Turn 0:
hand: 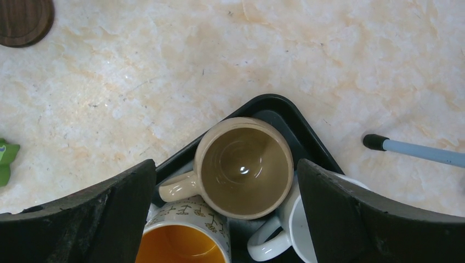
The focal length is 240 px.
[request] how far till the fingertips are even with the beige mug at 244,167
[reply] 7.5 cm
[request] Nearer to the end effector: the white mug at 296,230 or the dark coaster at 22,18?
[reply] The white mug
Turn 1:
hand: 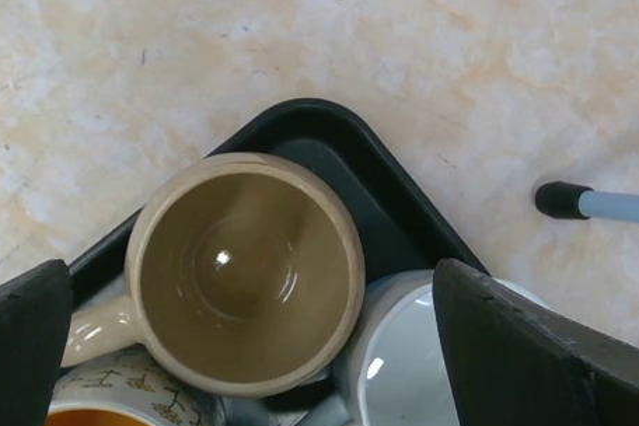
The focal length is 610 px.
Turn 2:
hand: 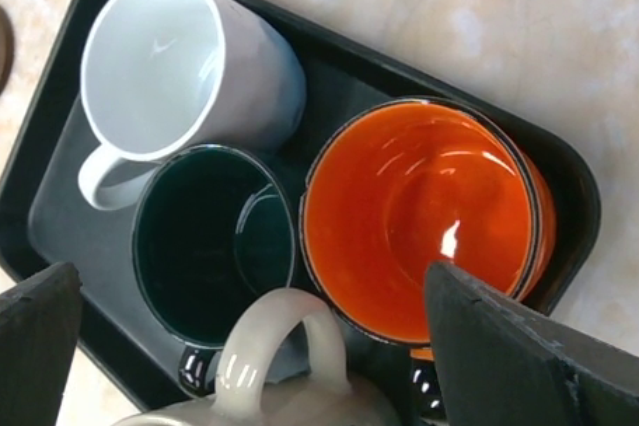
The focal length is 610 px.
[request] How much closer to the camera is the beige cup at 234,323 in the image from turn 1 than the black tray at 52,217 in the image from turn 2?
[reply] 14.6 cm
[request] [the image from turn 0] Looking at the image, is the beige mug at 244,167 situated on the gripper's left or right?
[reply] Right
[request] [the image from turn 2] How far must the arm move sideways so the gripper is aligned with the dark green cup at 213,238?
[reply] Left by 2.4 cm
